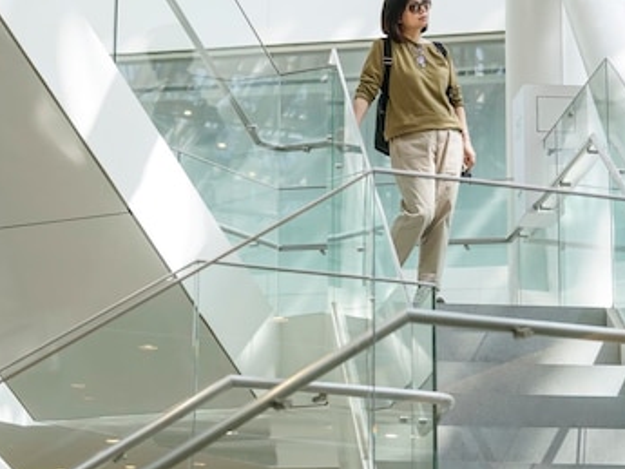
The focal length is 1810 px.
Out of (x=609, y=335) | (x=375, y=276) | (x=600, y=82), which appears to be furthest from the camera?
(x=600, y=82)

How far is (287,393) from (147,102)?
3.55m

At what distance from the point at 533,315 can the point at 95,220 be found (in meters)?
2.10

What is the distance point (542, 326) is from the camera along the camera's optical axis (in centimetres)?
526

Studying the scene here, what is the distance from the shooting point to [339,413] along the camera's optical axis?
5520 mm

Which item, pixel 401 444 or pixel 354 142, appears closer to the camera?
pixel 401 444

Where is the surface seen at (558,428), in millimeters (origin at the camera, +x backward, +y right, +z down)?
(-7112, 961, 756)

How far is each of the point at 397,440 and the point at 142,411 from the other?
1.24 m

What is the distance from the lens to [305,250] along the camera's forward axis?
797 cm

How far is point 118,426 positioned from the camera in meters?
6.40

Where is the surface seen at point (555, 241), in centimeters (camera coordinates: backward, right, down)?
(-922, 123, 4)

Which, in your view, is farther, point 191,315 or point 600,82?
point 600,82

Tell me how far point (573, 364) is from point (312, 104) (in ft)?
7.24

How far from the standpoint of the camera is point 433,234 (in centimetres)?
859

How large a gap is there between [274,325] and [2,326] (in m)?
3.47

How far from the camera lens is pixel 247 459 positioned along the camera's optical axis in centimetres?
553

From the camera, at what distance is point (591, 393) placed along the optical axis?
764 cm

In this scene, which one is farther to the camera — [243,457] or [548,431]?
[548,431]

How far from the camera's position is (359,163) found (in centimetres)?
883

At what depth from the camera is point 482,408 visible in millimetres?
7298

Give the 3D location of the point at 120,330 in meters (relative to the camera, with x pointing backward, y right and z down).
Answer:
(-6.45, -0.69, 0.34)

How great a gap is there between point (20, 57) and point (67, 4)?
0.43 metres

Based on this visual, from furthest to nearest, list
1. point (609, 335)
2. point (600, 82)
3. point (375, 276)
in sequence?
point (600, 82), point (375, 276), point (609, 335)
